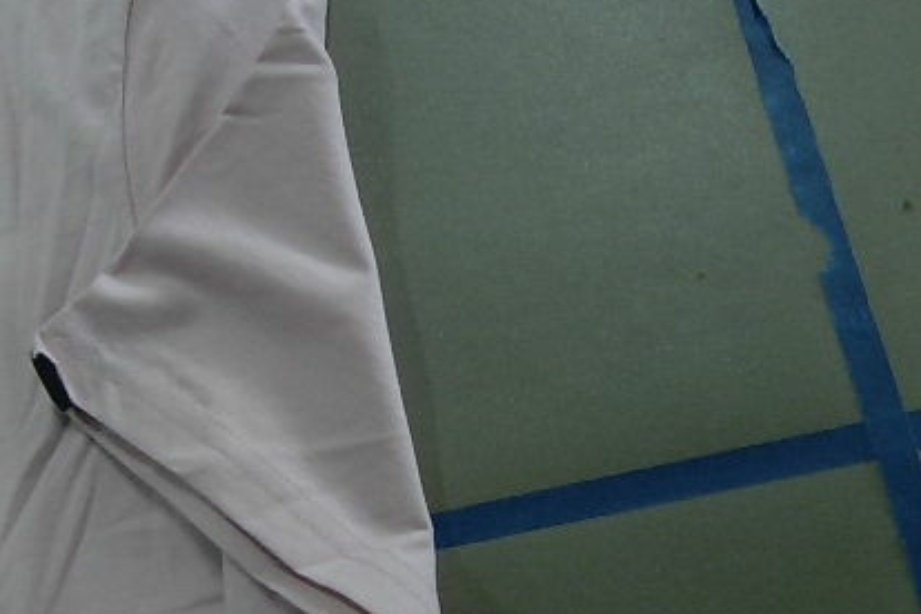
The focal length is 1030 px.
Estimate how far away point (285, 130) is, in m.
0.310
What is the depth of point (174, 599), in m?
0.292
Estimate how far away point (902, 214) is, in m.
0.272
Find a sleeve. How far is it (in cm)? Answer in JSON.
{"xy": [223, 357], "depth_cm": 29.9}
